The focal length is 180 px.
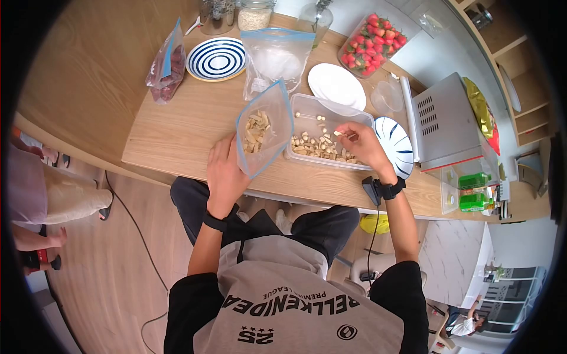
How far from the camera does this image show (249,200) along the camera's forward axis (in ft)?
3.954

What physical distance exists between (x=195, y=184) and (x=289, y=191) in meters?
0.383

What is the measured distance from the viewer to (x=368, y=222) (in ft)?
4.446

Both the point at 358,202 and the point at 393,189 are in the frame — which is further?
the point at 358,202

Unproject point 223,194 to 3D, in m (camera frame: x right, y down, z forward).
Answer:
(-0.116, 0.033, 0.334)

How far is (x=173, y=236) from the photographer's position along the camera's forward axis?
3.364 ft

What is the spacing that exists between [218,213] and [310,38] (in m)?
0.418

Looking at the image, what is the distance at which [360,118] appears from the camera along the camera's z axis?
46.5 centimetres

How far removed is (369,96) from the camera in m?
0.519

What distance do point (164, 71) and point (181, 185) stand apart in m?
0.459

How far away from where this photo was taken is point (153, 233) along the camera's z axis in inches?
38.55

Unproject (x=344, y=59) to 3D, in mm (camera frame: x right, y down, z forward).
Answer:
(201, -402, 494)

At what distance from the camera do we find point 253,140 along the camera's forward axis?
1.119 ft

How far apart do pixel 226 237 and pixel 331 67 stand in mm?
643

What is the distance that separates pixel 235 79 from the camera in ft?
1.352

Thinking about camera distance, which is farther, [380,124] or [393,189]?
[380,124]

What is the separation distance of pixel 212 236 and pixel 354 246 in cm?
138.1

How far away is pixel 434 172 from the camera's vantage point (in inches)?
22.11

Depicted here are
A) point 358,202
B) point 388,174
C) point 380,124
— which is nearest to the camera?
point 388,174

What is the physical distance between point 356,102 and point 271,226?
0.516 meters

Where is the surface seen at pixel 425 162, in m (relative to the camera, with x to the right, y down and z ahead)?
(0.486, -0.054, 0.485)

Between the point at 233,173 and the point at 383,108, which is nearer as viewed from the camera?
the point at 233,173

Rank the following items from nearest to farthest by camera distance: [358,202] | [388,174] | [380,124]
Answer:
[388,174] < [358,202] < [380,124]
